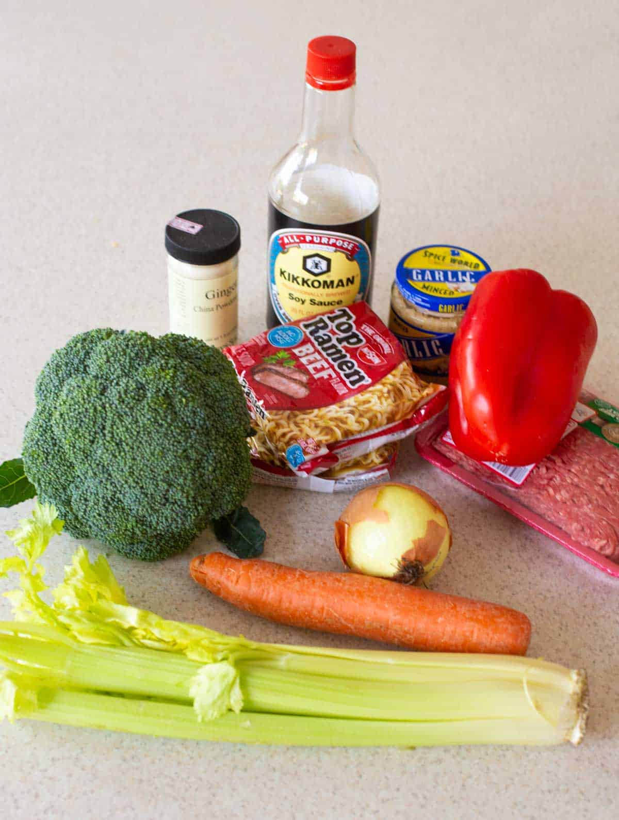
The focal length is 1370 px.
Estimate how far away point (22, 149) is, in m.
1.070
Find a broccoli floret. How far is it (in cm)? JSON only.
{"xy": [139, 439], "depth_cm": 71.9}
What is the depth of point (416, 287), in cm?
82.7
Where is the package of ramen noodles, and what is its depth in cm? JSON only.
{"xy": [332, 388], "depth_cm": 80.3}
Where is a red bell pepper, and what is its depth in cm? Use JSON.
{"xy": [517, 367], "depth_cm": 77.9}
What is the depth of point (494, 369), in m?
0.773
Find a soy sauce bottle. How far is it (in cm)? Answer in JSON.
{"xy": [323, 198], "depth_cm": 84.9}
